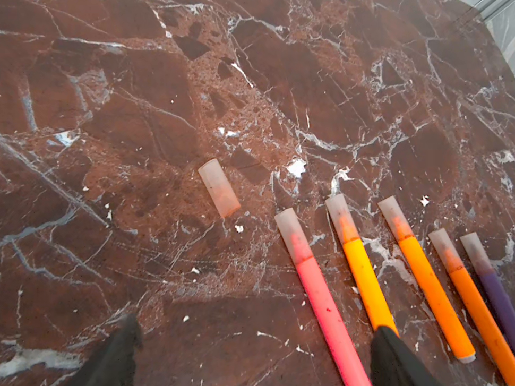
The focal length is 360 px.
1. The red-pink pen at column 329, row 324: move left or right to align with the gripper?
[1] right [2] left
2
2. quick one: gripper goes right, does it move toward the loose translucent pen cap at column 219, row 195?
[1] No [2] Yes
1
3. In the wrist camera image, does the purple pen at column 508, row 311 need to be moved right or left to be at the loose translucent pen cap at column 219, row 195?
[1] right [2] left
2
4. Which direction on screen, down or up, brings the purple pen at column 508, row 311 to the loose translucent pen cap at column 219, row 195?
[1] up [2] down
1
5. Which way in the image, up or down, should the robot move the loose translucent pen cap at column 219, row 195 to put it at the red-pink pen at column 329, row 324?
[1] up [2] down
2
